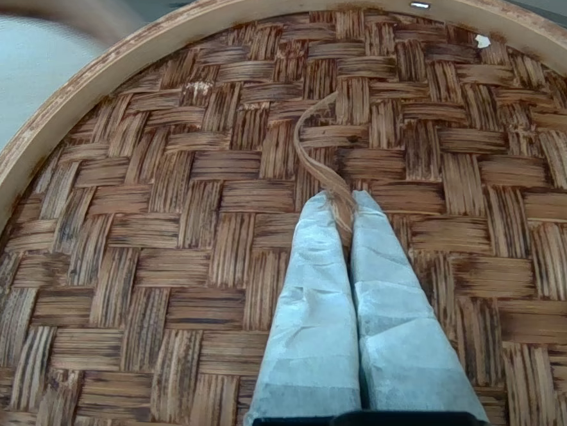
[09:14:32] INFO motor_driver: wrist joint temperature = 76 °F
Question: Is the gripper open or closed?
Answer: The gripper is closed, with its two fingertips nearly together.

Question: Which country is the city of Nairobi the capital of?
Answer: Nairobi is the capital of Kenya.

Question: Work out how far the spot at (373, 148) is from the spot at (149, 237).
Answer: 9.1 centimeters

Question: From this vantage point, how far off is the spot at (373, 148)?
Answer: 16.2 centimeters

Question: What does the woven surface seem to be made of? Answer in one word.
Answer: Bamboo

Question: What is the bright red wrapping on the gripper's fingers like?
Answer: The wrapping isn't red; it is a pale, whitish blue-grey and looks wrinkled.

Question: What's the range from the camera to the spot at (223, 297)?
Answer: 14.2 centimeters

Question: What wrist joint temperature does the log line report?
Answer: 76 °F

